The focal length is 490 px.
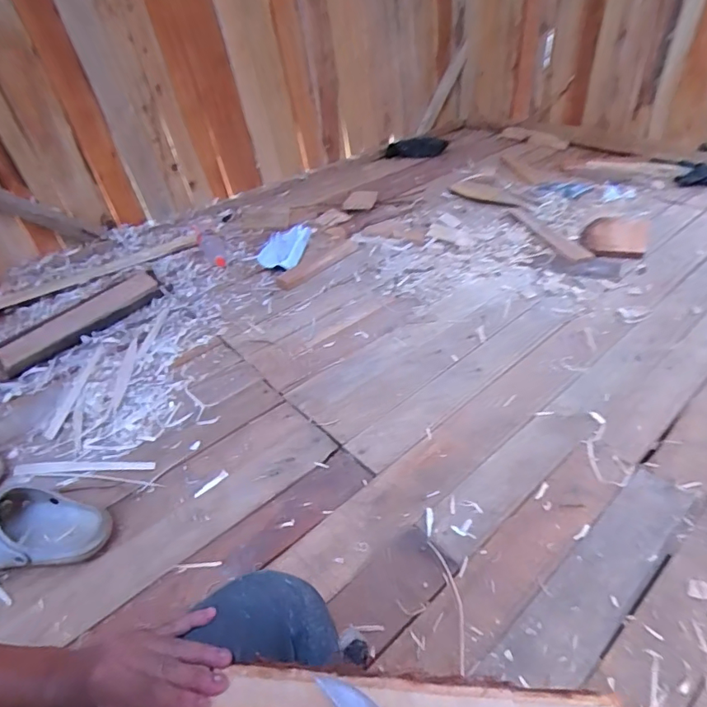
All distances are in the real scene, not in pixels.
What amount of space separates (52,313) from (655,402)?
1.361 m

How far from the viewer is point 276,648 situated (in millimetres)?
394

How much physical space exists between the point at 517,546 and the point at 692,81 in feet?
5.888

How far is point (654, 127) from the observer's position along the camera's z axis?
1807 mm

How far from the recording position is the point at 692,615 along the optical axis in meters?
0.618

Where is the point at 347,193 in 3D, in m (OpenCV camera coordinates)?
(-0.022, -0.579, 1.760)

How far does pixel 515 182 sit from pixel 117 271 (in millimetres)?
1321

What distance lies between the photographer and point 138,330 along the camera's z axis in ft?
3.839

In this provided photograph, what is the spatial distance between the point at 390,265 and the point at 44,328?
87.8cm

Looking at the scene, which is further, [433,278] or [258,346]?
[433,278]

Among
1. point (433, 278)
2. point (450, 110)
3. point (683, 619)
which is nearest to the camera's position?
point (683, 619)

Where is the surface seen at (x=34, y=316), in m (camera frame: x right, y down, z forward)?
(-0.802, -0.092, 1.223)

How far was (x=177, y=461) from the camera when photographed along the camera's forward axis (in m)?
0.866

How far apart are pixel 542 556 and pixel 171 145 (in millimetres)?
1539

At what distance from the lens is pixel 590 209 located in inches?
59.11

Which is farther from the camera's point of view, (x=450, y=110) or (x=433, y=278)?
(x=450, y=110)

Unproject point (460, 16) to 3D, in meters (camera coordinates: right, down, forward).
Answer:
(0.453, -1.430, 2.069)

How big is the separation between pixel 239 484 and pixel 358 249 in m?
0.825

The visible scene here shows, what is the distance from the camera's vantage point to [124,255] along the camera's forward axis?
145.4 centimetres

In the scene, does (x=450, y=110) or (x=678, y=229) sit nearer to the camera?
(x=678, y=229)

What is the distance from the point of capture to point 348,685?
359 millimetres

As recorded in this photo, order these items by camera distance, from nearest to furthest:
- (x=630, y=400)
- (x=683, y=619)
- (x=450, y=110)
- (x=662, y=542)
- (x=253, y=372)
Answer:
(x=683, y=619) < (x=662, y=542) < (x=630, y=400) < (x=253, y=372) < (x=450, y=110)

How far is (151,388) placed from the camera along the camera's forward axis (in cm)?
101.8
